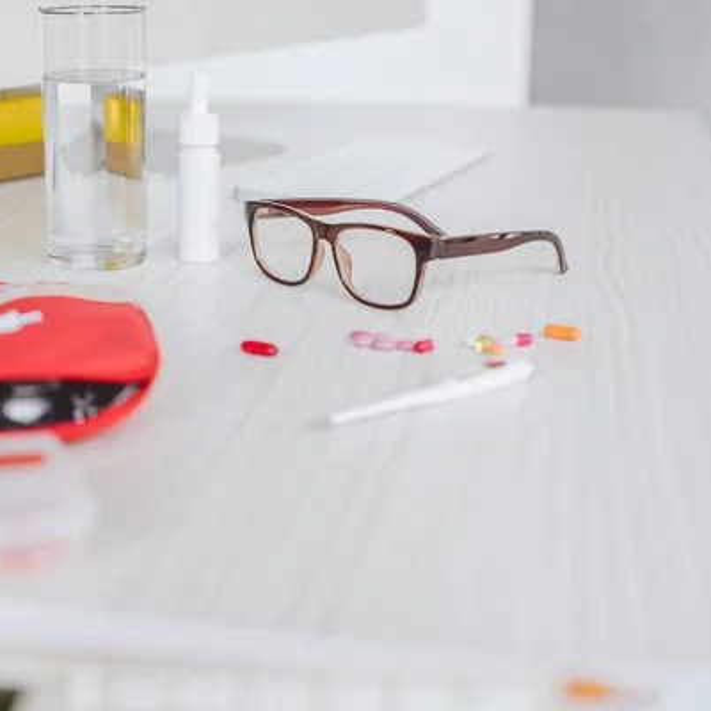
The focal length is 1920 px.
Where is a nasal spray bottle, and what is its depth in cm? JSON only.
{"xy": [199, 178], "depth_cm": 115.9}
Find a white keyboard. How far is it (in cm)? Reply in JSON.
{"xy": [365, 171], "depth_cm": 142.1}
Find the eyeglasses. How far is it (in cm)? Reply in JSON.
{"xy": [363, 246], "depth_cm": 122.0}
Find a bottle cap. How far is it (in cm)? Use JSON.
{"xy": [199, 118], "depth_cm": 115.9}
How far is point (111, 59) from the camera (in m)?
1.247
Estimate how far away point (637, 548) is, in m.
0.819
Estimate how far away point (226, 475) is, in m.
0.868
